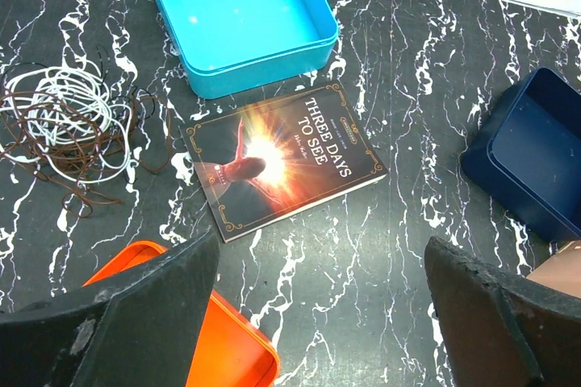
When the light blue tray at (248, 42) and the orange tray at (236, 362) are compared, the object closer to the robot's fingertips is the orange tray.
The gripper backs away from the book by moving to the right.
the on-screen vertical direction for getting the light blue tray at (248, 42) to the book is down
